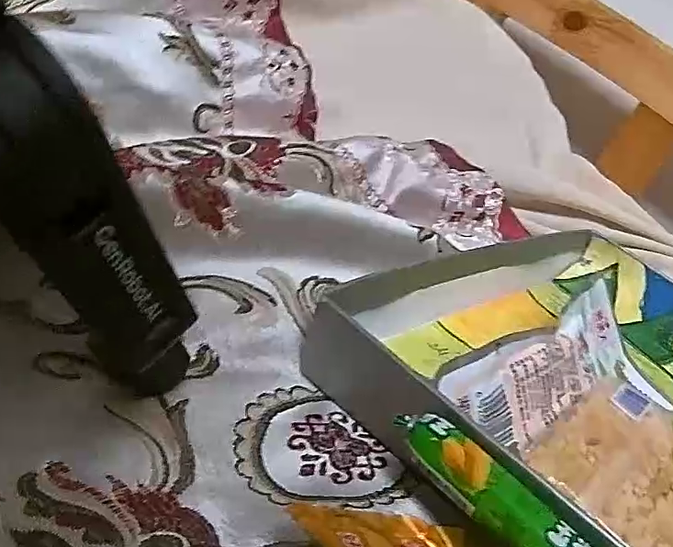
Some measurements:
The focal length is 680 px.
Between the green stick at pixel (531, 513) and the spot at (51, 328), the one closer to the camera is the green stick at pixel (531, 513).
Between the spot at (462, 138) and the box at pixel (358, 356), the one closer to the camera is the box at pixel (358, 356).
Between the spot at (107, 117) and the spot at (551, 98), the one closer to the camera is the spot at (107, 117).
